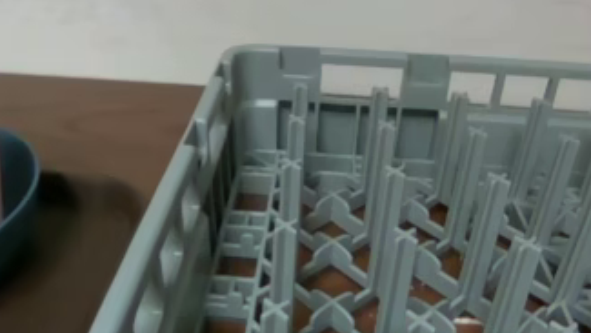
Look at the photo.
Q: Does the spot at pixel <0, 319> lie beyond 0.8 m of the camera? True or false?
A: false
